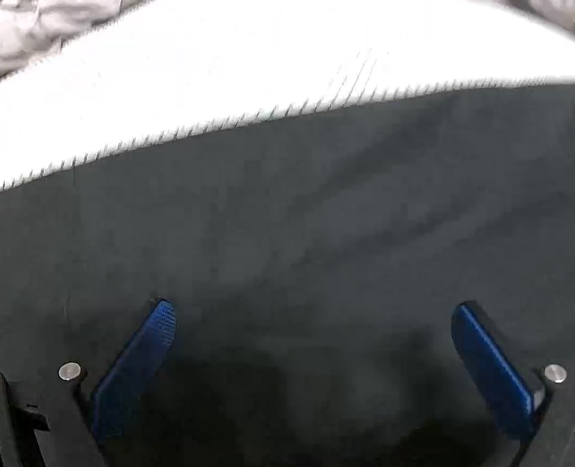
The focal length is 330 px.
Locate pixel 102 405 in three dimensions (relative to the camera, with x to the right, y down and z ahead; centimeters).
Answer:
(-4.7, 4.3, 6.5)

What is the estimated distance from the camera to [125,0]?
32.7cm

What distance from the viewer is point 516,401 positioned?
62mm

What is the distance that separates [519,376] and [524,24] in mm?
600

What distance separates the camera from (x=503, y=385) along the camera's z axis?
0.232 feet

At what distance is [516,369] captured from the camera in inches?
2.67

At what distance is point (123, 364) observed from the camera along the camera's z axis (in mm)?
82

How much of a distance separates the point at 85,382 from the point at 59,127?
0.253 meters

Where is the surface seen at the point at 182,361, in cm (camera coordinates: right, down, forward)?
(-5.0, 6.0, 14.2)

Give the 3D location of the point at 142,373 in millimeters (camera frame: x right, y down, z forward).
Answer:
(-48, 46, 94)

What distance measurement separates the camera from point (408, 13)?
38.1 cm

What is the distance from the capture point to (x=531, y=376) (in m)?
0.063

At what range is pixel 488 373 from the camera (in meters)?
0.081

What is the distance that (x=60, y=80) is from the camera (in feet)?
0.891
